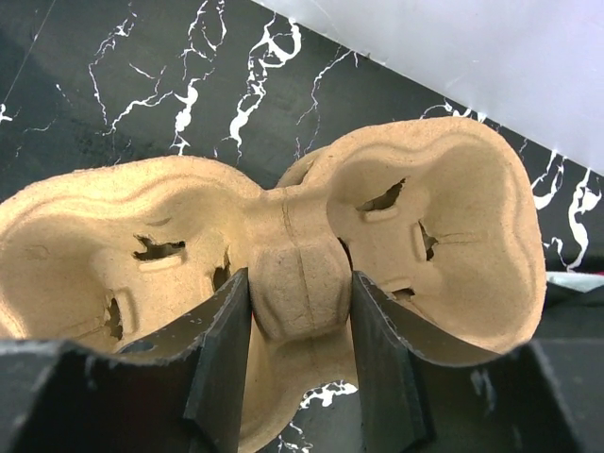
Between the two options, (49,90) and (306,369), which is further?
(49,90)

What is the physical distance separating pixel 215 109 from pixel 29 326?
6.22 inches

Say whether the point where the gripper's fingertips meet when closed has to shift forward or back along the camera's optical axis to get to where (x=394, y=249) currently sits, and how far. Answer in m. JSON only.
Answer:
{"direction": "forward", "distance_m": 0.031}

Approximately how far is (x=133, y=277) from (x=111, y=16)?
170mm

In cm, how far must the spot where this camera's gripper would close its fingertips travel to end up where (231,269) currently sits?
3.5

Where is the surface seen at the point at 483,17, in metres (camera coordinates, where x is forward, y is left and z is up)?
(0.183, -0.089, 0.107)

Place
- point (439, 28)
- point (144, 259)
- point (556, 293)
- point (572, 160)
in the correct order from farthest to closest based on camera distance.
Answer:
point (572, 160)
point (556, 293)
point (439, 28)
point (144, 259)

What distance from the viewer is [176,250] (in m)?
0.162

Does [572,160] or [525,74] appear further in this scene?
[572,160]

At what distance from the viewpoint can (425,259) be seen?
182 mm

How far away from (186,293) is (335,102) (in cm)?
15.9

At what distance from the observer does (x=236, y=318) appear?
103 millimetres

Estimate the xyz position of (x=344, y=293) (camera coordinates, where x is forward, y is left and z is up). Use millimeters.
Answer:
(136, -14, -23)

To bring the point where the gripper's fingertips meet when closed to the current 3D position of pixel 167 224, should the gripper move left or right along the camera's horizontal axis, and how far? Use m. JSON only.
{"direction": "left", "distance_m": 0.051}

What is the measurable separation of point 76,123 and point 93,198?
5.14 inches

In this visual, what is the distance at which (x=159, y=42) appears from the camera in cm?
22.7

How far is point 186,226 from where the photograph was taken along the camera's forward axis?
5.95 inches

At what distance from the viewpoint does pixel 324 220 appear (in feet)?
0.452

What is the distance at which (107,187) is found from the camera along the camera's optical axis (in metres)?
0.120

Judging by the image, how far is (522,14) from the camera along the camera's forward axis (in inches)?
6.84

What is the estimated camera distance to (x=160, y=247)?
0.525 ft

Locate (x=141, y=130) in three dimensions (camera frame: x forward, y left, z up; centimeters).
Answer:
(22.5, 10.1, 6.1)

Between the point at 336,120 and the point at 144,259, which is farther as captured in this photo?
the point at 336,120

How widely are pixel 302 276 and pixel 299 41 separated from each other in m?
0.180

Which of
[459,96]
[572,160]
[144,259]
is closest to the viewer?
[144,259]

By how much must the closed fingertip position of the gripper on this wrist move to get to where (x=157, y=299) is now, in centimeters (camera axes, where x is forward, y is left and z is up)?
(1.0, 6.3, -1.1)

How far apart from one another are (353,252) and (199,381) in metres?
0.115
